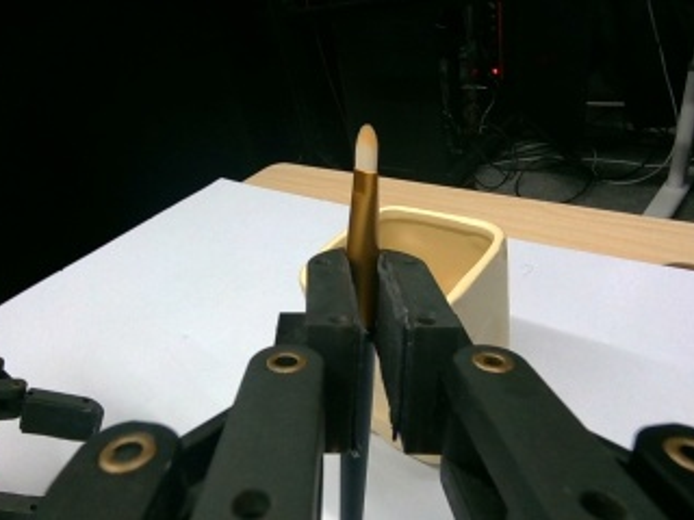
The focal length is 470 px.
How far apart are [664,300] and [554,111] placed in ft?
5.647

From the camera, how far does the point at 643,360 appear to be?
28.1cm

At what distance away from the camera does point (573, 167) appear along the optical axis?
174.2 centimetres

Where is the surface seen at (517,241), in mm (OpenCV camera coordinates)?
(141, -15, 400)

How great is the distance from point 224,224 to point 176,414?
0.896ft

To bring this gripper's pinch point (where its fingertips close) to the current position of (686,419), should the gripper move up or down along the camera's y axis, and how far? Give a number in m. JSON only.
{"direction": "down", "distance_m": 0.075}

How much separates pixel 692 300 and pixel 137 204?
1.180 m

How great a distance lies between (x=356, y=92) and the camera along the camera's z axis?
164.2 cm

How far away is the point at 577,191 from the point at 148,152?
1354 millimetres

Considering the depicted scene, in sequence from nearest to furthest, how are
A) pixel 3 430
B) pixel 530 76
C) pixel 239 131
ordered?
pixel 3 430 → pixel 239 131 → pixel 530 76

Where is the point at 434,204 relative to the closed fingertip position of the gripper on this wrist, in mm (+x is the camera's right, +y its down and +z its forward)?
(92, -67, 408)

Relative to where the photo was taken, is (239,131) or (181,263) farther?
(239,131)

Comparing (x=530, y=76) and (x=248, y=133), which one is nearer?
(x=248, y=133)

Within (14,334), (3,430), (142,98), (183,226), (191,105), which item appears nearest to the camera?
(3,430)

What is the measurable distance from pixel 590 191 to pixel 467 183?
408mm

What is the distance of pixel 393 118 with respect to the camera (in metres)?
1.648

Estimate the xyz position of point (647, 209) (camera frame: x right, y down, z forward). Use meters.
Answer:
(0.878, -0.150, 1.421)

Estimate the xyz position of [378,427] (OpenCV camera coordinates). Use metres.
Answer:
(0.017, 0.091, 0.258)

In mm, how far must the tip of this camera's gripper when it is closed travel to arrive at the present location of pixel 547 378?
216

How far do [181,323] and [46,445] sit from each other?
0.131 metres

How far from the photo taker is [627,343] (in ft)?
0.962

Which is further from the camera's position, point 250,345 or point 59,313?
point 59,313

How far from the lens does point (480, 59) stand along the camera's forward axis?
6.011 feet

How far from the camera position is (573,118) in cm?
178.1

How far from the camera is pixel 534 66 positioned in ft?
5.866

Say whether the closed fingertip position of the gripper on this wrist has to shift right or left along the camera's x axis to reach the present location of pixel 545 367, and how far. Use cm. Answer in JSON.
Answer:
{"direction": "right", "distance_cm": 11.7}

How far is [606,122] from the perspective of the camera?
6.215 ft
